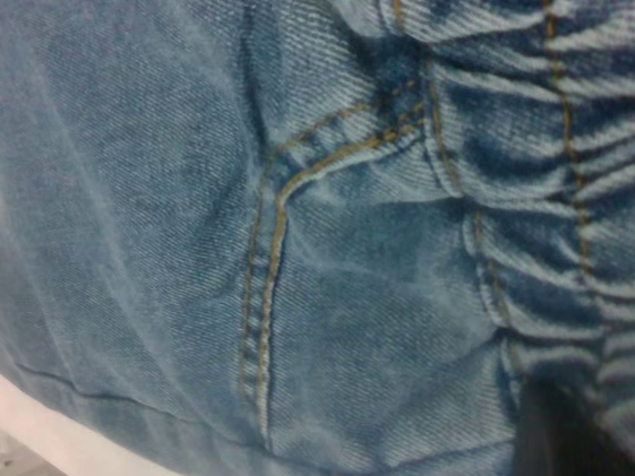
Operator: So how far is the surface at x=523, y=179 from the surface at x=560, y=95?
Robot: 13 mm
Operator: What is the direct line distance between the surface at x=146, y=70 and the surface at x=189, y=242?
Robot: 47 mm
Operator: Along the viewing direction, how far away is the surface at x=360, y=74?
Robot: 120 mm
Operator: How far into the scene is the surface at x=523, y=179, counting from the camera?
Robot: 105 mm
